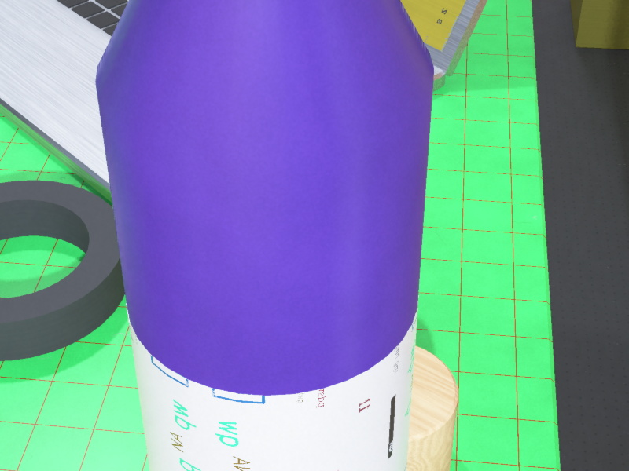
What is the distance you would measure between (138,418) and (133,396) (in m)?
0.014

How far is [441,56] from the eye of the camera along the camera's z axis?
2.396ft

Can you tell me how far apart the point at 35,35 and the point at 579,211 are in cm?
131.3

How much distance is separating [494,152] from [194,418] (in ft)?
1.261

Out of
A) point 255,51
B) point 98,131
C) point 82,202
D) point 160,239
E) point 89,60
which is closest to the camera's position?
point 255,51

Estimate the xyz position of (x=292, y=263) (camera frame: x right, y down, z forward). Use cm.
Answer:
(-0.6, 0.7, 29.3)

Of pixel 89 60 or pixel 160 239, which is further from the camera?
pixel 89 60

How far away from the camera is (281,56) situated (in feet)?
0.883

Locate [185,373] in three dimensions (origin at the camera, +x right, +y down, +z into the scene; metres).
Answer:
(-0.036, 0.038, 0.326)

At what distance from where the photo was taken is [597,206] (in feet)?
6.338

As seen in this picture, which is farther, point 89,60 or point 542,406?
point 89,60

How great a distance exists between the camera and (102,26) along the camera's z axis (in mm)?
771

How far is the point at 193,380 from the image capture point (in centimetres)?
32.7

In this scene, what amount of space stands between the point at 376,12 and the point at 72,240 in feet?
1.203

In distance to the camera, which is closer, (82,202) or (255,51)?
(255,51)

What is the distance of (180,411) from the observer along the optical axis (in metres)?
0.339

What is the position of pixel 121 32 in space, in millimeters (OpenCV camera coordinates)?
(-48, -50, 292)

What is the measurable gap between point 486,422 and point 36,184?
0.266 meters

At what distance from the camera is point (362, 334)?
1.048 feet

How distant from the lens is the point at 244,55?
0.269 m

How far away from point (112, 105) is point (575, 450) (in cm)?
133.6

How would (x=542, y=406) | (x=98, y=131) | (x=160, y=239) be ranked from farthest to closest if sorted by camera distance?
(x=98, y=131) > (x=542, y=406) > (x=160, y=239)

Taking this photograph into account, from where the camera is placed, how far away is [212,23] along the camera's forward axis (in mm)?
269
